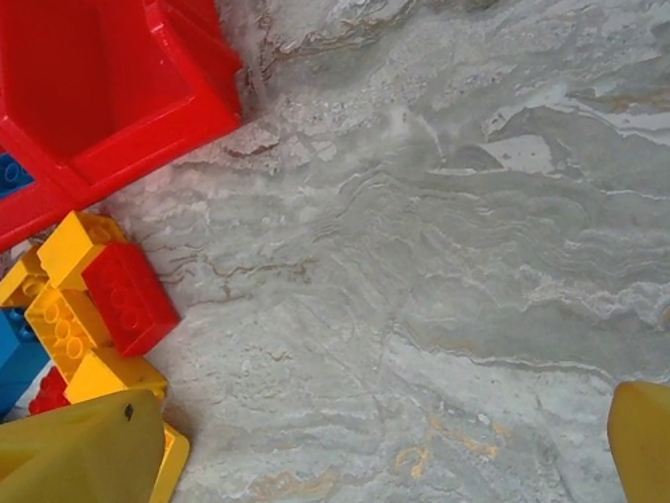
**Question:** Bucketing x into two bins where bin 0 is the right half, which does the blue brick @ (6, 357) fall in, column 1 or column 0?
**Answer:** column 1

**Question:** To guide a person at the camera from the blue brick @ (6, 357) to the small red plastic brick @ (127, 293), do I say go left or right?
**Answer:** right

